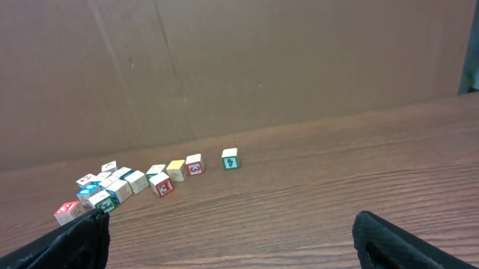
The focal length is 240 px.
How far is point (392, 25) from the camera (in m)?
0.52
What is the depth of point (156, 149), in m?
0.65
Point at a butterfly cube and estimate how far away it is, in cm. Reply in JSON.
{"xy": [160, 181], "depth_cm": 43.8}
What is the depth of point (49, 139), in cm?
67.7
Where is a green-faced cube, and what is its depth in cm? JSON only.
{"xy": [230, 160], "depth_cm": 47.6}
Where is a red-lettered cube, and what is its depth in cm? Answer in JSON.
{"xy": [72, 209], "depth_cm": 41.2}
